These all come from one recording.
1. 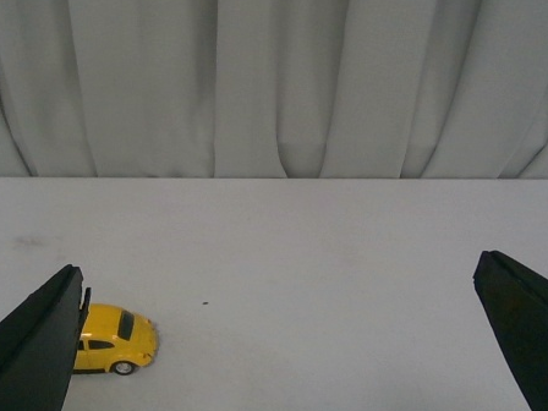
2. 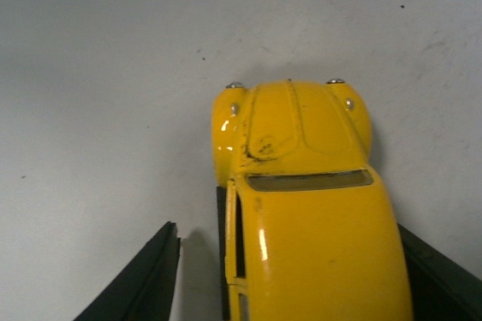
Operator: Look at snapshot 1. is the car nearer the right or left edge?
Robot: left
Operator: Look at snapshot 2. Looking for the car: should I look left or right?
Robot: right
